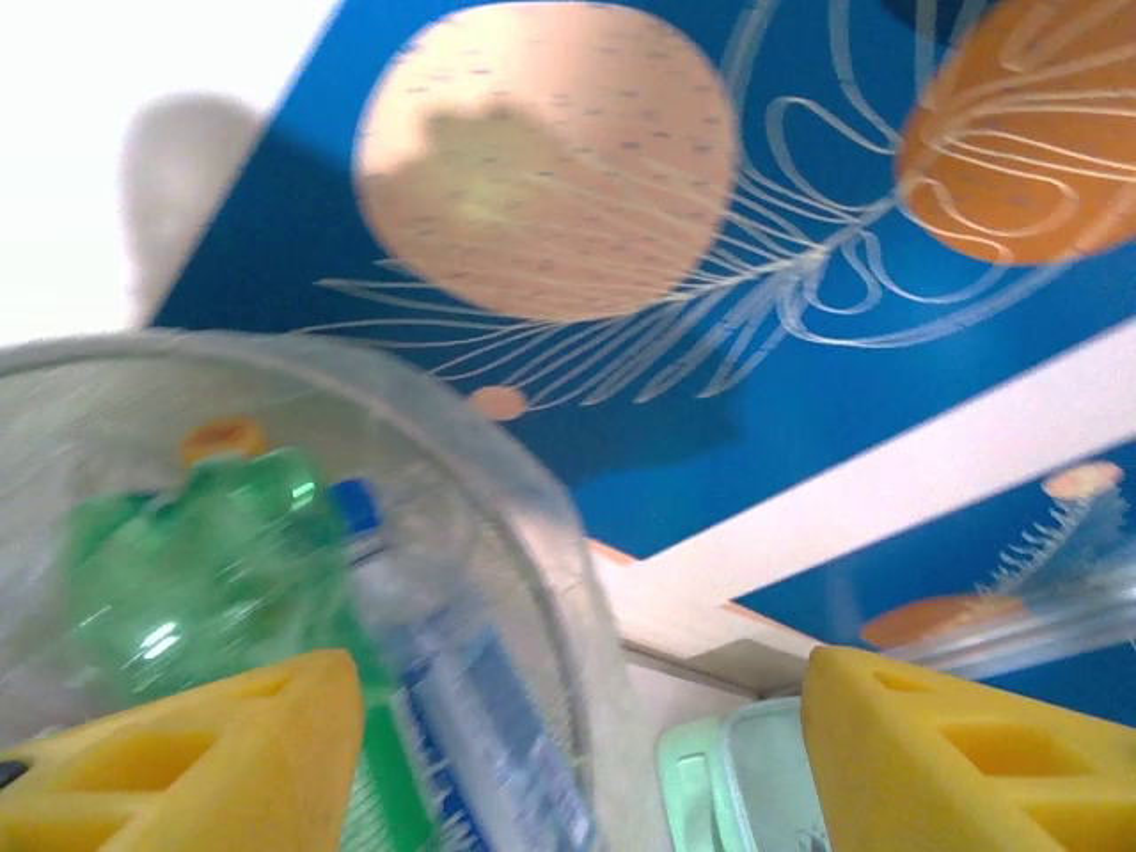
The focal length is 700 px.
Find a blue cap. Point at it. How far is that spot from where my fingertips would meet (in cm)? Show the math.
Where the fingertips would meet: pixel (580, 684), depth: about 9.4 cm
Blue cap: pixel (357, 501), depth: about 22.7 cm
Forward = object depth - fingertip depth = 22.7 - 9.4 = 13.3 cm
Right of the fingertips: about -7.0 cm
Down from the fingertips: about -1.0 cm
Total distance = sqrt(forward^2 + right^2 + down^2) = sqrt(13.3^2 + (-7.0)^2 + (-1.0)^2) = 15.1 cm
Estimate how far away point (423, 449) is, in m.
0.278
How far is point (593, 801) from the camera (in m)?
0.251
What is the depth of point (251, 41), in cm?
26.9
